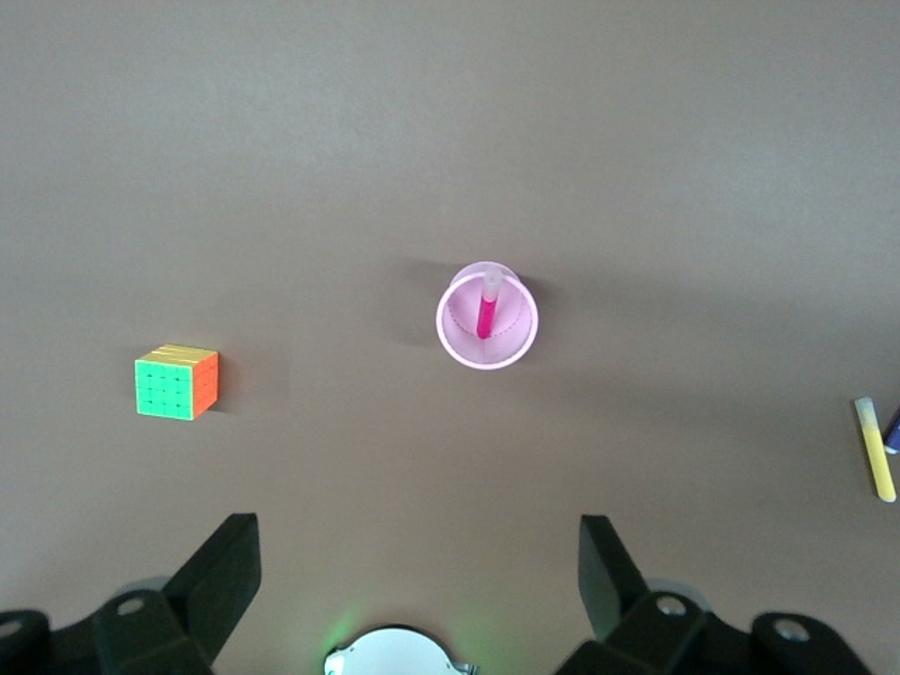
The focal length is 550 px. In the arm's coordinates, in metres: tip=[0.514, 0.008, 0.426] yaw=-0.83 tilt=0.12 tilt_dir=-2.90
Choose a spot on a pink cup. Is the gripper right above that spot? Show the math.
Pink cup: at (450, 339)
Going straight down, the gripper lands at: (467, 323)
Gap right in the picture ~ -0.014 m
Gap up in the picture ~ -0.003 m
Picture right, in the arm's axes = (cos(yaw), sin(yaw)) = (cos(-0.83), sin(-0.83)) = (0.675, -0.738)
Picture up, in the arm's axes = (-sin(yaw), cos(yaw)) = (0.738, 0.675)
Move = gap right * picture right + gap up * picture up = -0.014 * (0.675, -0.738) + (-0.003) * (0.738, 0.675) = (-0.012, 0.008) m
Target = tip + move = (0.514, 0.008) + (-0.012, 0.008) = (0.502, 0.016) m
Length of the move = sqrt((-0.012)**2 + 0.008**2) = 0.014 m
Lined up (within 0.02 m)? 0.014 < 0.02, so yes
